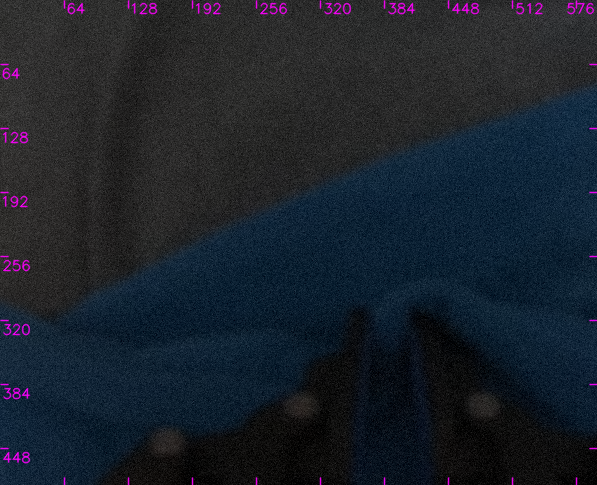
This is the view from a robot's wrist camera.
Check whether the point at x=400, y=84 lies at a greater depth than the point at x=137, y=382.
yep
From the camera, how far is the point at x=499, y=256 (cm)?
The distance from the camera to the point at x=499, y=256 is 11.4cm.
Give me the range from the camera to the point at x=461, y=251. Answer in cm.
The point at x=461, y=251 lies at roughly 11.7cm from the camera.
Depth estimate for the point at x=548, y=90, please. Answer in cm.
The point at x=548, y=90 is at a depth of 12.7cm.
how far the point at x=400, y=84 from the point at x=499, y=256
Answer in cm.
In the real scene, the point at x=400, y=84 and the point at x=499, y=256 are separated by 6.7cm, point to point.
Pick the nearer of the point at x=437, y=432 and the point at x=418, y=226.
Between the point at x=418, y=226 and the point at x=437, y=432, the nearer to the camera turns out to be the point at x=437, y=432.
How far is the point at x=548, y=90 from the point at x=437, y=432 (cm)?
In the real scene, the point at x=548, y=90 and the point at x=437, y=432 are separated by 12.0cm, point to point.
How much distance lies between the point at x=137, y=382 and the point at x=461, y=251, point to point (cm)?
The point at x=461, y=251 lies at a distance from the point at x=137, y=382 of about 9.9cm.
